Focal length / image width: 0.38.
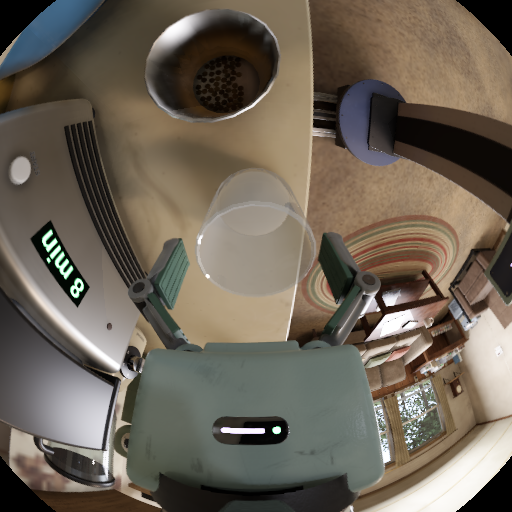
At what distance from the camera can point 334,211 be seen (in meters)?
1.183

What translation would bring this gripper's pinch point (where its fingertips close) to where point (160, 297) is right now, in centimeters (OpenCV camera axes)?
(-5.6, 3.1, -2.9)

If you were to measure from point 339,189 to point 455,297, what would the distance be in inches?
101.80

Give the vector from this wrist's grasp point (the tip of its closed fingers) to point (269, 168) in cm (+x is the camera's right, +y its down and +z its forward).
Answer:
(1.5, -7.6, 3.3)

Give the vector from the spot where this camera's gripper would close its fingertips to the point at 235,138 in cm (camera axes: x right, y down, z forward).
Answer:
(-1.6, -9.8, 1.4)

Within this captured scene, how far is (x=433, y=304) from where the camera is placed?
121.8cm

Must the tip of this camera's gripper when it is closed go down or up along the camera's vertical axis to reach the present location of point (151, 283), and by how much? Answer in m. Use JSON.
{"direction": "down", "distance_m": 0.021}

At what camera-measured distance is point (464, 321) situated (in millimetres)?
1730

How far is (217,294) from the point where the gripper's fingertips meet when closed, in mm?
165

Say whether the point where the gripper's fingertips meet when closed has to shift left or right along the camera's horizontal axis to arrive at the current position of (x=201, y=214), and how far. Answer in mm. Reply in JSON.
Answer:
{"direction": "left", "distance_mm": 55}

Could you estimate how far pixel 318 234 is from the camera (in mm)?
1296

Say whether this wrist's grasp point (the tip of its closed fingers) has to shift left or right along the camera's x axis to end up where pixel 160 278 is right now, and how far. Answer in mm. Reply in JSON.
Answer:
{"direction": "left", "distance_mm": 50}

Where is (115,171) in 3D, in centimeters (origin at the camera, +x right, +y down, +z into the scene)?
(-15.1, -9.1, 15.8)

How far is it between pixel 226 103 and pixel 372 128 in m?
0.859

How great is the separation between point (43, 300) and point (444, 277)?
10.015ft

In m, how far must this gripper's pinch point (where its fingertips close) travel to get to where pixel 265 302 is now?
0.175

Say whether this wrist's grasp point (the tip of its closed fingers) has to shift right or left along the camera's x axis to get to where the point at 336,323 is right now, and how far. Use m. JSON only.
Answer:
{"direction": "right", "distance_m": 0.036}

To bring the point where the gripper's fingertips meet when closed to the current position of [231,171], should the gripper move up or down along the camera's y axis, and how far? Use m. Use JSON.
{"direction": "up", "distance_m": 0.073}

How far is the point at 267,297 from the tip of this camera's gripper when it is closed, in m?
0.165

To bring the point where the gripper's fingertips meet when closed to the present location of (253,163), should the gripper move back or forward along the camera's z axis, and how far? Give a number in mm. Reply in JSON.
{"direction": "forward", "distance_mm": 30}
